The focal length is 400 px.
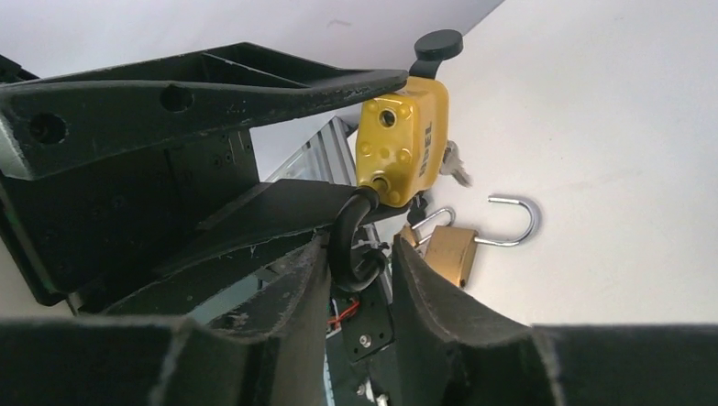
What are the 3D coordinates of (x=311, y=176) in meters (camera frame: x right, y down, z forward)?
(-0.080, -0.045, 0.670)

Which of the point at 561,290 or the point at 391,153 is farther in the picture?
the point at 561,290

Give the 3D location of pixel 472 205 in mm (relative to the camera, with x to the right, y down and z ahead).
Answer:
(128, 3, 442)

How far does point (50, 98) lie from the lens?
100mm

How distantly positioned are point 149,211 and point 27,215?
39mm

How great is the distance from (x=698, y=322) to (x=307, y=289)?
323 millimetres

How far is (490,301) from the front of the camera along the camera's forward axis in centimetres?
38.8

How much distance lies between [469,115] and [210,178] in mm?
396

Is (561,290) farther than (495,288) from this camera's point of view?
No

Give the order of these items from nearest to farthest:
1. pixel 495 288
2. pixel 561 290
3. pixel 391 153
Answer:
pixel 391 153 < pixel 561 290 < pixel 495 288

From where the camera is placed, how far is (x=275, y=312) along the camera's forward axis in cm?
7.9

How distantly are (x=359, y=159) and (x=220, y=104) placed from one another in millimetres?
56

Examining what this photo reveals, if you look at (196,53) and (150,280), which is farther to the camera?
(196,53)

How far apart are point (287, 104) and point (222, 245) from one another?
0.185 ft

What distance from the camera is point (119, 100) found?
0.11 metres

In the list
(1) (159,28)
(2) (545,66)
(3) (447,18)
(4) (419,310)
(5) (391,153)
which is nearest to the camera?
(4) (419,310)

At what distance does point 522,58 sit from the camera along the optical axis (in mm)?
477

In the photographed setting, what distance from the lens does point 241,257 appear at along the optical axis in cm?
14.9

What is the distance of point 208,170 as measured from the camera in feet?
0.56

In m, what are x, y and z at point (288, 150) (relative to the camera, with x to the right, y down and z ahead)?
(-0.130, -0.097, 0.733)

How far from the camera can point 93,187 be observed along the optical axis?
126 mm

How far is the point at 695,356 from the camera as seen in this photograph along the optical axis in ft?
0.11

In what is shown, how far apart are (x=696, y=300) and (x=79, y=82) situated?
0.38m
